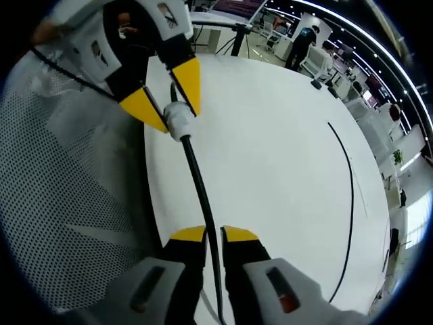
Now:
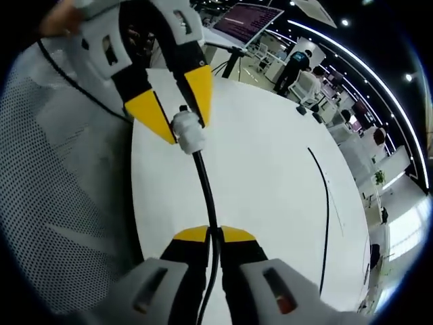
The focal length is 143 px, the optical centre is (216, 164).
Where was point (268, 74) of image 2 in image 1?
[278, 52]
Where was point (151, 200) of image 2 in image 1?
[171, 186]
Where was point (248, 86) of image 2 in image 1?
[259, 62]
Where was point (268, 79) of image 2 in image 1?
[278, 57]
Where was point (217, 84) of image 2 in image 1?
[227, 64]
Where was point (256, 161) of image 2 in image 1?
[277, 138]
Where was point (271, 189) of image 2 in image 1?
[295, 166]
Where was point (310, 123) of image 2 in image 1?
[326, 98]
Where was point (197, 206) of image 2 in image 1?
[220, 189]
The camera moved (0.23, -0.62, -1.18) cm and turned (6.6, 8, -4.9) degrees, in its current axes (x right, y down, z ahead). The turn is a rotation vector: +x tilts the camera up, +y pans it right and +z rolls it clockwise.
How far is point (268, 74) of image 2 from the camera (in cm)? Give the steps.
In image 1: (278, 52)
Lens distortion: too large to triangulate
Estimated depth: about 355.0 cm
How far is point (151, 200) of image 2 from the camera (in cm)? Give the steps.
In image 1: (171, 186)
Lens distortion: too large to triangulate
Estimated depth: about 18.9 cm
